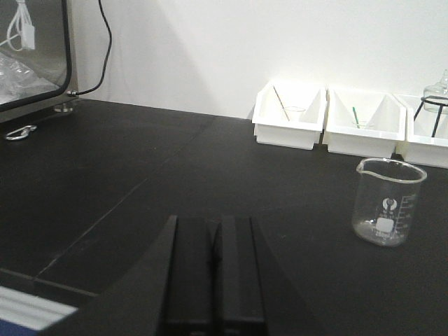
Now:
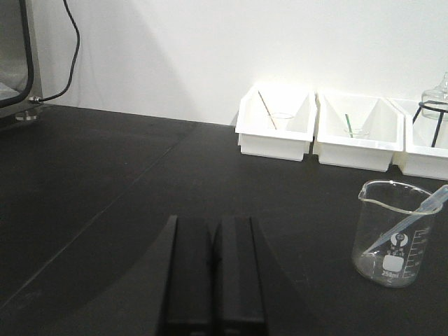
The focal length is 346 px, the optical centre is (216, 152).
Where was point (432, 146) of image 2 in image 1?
[432, 136]
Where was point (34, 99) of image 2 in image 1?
[71, 92]
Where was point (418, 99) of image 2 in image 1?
[421, 94]
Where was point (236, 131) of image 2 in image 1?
[253, 121]
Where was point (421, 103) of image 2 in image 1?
[423, 98]
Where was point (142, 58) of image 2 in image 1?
[167, 57]
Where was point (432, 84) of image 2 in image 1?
[434, 81]
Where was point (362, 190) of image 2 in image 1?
[360, 164]
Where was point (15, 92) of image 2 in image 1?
[54, 86]
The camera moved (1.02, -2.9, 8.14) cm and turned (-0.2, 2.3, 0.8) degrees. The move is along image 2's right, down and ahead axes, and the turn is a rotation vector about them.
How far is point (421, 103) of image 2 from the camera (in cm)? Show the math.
Same point in image 1: (423, 98)
Lens distortion: small
Without the rotation = (423, 98) rotated by (0.2, -2.3, -0.8) degrees = (404, 95)
Shift in x = 404 - 421 = -17 px
Pixels from centre = 404 - 216 = 188 px
Depth = (focal length · move right - pixels from centre · move ahead) / shift = (346 · 1.02 - 188 · 8.14) / (-17) = (352.92 - 1530.32) / (-17) = -1177.4 / (-17) = 69.3 cm
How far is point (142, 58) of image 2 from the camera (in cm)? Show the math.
Same point in image 1: (167, 57)
Lens distortion: small
Without the rotation = (167, 57) rotated by (0.2, -2.3, -0.8) degrees = (151, 56)
Shift in x = 151 - 142 = 9 px, too small to triangulate
Depth by eye ≈ 92.7 cm
